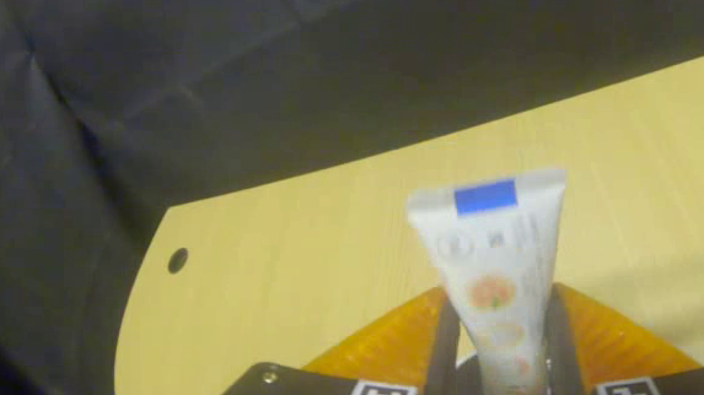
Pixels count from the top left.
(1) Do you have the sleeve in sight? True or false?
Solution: False.
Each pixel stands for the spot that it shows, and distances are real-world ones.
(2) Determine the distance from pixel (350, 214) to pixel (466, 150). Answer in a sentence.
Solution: distance from pixel (350, 214) to pixel (466, 150) is roughly 14.3cm
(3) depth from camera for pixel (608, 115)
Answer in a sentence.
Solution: Seen from the camera, pixel (608, 115) lies at a depth of 33.4cm.
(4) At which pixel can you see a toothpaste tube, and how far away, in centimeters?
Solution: (496, 290), 10.7cm
